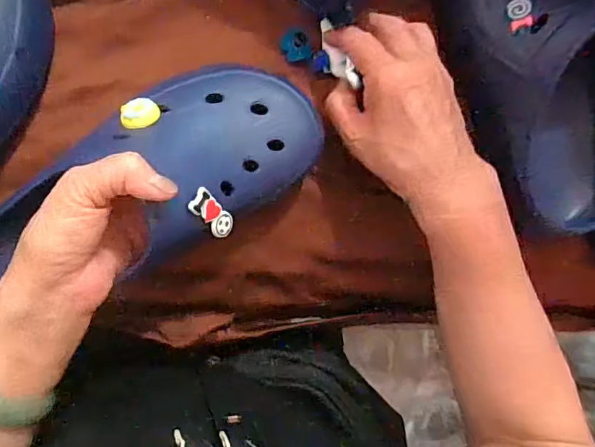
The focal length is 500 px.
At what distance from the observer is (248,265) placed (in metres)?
0.379

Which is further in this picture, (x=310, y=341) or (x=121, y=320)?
(x=310, y=341)

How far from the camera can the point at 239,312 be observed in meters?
0.378

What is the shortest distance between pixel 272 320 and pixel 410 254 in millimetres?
112

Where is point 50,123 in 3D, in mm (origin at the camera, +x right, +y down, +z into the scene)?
(-173, -71, 329)

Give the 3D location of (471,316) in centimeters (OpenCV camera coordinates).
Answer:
(10.9, 6.2, 36.0)

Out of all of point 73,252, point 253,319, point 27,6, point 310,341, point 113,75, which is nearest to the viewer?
point 73,252

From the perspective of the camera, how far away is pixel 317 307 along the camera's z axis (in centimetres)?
40.0

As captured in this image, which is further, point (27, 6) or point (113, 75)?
point (113, 75)

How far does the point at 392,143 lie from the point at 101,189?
183mm

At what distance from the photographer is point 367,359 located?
42.37 inches

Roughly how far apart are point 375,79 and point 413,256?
133mm

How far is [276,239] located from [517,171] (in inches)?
7.02

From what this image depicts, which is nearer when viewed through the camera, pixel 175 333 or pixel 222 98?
pixel 222 98

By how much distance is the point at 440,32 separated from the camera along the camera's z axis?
16.93 inches

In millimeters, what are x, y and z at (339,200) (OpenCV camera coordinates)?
(27, -16, 392)

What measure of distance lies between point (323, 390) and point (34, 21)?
334mm

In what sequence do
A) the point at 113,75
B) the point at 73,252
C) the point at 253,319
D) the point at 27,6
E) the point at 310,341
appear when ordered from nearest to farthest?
1. the point at 73,252
2. the point at 27,6
3. the point at 113,75
4. the point at 253,319
5. the point at 310,341

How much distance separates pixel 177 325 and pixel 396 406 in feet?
2.663

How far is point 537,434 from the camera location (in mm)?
351

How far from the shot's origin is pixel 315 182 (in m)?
0.387

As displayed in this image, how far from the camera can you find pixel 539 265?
486 millimetres

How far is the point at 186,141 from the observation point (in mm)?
305
